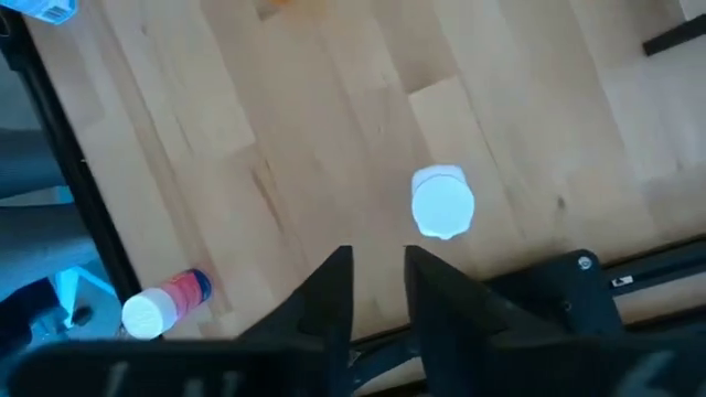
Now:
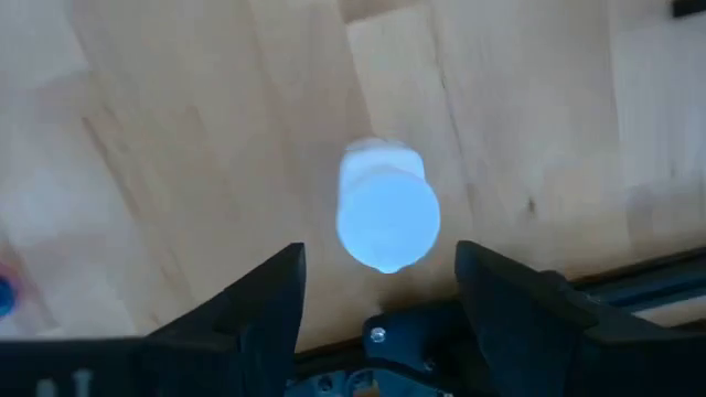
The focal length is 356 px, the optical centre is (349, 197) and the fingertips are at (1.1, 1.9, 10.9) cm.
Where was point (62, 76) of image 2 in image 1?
[239, 147]
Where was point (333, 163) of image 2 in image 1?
[408, 184]
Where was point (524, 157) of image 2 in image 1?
[547, 167]
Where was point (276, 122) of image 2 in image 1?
[368, 161]
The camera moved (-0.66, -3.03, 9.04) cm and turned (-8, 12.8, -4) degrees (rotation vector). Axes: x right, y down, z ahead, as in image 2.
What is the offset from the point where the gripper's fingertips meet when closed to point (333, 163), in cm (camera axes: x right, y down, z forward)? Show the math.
Match in image 1: (408, 184)
Lens distortion: small
Corrected for the turn = (408, 184) rotated by (8, -12.8, 4) degrees = (331, 135)
Parallax in y = 135 − 163 = -28 px
Pixels from centre = 135 − 197 = -62 px
Depth = (focal length × move down − pixels from centre × move ahead) / parallax = (356 × (-3.03) − (-62) × 9.04) / (-28) = (-1078.68 − (-560.48)) / (-28) = -518.2 / (-28) = 18.5 cm
Right of the camera = (x − centre x) × depth / focal length = (333 − 349) × 18.5 / 356 = -0.8 cm
Down from the camera = (y − centre y) × depth / focal length = (163 − 197) × 18.5 / 356 = -1.8 cm
Offset = (right, down, depth) − fingertips = (-0.8, -1.8, 18.5) − (1.1, 1.9, 10.9) = (-1.9, -3.7, 7.6) cm
Between the fingers? no
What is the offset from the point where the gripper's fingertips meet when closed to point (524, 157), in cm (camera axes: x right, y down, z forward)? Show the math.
Match in image 1: (547, 167)
Lens distortion: small
Corrected for the turn = (547, 167) rotated by (8, -12.8, 4) degrees = (459, 131)
Parallax in x = 459 − 524 = -65 px
Pixels from centre = 459 − 349 = 110 px
Depth = (focal length × move right − pixels from centre × move ahead) / parallax = (356 × (-0.66) − 110 × 9.04) / (-65) = (-234.96 − 994.4) / (-65) = -1229.36 / (-65) = 18.9 cm
Right of the camera = (x − centre x) × depth / focal length = (524 − 349) × 18.9 / 356 = 9.3 cm
Down from the camera = (y − centre y) × depth / focal length = (157 − 197) × 18.9 / 356 = -2.1 cm
Offset = (right, down, depth) − fingertips = (9.3, -2.1, 18.9) − (1.1, 1.9, 10.9) = (8.2, -4.0, 8.0) cm
Between the fingers? no
